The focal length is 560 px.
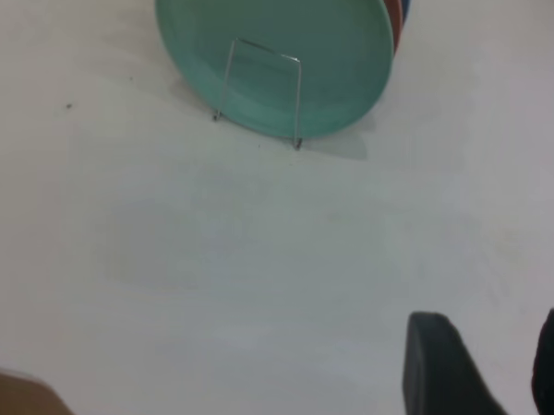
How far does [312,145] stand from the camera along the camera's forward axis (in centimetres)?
54.2

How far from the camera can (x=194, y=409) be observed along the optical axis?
40.2cm

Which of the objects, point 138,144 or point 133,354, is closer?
point 133,354

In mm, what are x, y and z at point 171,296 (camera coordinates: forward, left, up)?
(444, 84, -71)

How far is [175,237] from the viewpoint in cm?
47.2

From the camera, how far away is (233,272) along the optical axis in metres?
0.461

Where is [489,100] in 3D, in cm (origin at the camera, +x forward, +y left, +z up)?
(60.0, -22.3, 11.3)

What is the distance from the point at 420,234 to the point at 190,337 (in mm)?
221

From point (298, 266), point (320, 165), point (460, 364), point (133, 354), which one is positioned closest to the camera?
point (460, 364)

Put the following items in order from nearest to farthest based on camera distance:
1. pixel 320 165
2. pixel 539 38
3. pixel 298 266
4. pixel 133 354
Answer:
pixel 133 354 < pixel 298 266 < pixel 320 165 < pixel 539 38

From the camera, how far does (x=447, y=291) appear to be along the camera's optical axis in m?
0.476

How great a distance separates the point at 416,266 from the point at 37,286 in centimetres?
31.1

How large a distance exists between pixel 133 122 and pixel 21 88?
0.112 m

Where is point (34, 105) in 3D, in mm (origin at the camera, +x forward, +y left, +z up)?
(526, 226, 95)

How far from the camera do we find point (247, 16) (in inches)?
20.11

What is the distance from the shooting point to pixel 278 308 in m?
0.450

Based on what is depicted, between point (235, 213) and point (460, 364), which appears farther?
point (235, 213)

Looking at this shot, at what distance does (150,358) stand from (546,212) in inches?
14.91

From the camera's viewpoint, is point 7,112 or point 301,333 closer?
point 301,333

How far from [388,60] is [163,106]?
214 millimetres

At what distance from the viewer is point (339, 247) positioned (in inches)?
19.15

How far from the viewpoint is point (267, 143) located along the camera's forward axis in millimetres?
536

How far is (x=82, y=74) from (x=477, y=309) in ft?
1.394
